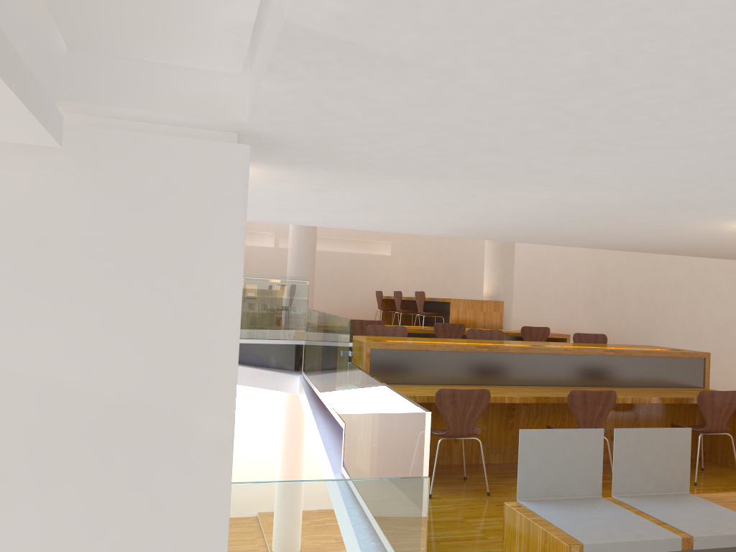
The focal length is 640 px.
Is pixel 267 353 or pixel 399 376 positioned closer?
pixel 399 376

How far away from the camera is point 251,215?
99.2 inches

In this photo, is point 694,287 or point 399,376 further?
point 694,287

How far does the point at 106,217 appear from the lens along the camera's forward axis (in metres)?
1.11

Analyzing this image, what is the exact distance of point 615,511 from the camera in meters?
2.88

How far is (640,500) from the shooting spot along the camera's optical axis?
121 inches

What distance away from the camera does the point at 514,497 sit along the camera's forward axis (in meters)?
4.14

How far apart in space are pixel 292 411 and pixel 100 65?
348 inches

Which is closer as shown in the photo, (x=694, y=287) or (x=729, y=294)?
(x=729, y=294)

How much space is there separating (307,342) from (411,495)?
16.0ft

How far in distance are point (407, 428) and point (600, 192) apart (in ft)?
5.73

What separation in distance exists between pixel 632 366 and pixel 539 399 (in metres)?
1.33

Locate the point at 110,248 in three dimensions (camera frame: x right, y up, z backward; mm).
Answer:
(-449, 48, -1111)

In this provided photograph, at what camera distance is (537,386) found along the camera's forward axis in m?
5.14

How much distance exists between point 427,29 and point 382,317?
10.7m

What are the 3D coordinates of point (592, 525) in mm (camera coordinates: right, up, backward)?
(942, -1048, -2674)

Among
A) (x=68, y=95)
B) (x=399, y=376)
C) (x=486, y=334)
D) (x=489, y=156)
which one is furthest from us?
(x=486, y=334)

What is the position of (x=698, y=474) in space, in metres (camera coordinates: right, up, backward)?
(2.59, -1.55, -5.00)

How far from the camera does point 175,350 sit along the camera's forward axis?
114 cm

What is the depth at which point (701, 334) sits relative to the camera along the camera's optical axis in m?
7.56

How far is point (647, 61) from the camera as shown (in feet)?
2.51

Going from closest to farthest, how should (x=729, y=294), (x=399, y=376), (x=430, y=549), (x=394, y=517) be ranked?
(x=394, y=517) < (x=430, y=549) < (x=399, y=376) < (x=729, y=294)

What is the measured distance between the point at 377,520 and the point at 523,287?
30.8ft
